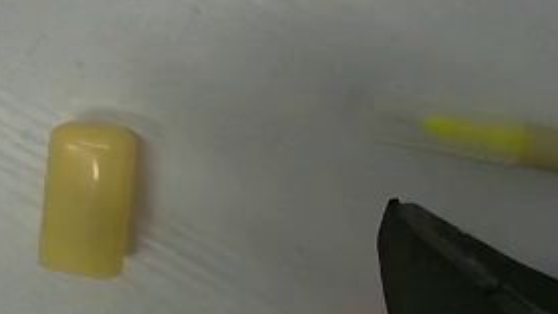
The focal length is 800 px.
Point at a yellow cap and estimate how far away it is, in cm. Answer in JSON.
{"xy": [89, 190], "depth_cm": 21.5}
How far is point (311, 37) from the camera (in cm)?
21.4
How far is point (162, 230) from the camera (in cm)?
22.5
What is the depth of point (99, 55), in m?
0.222
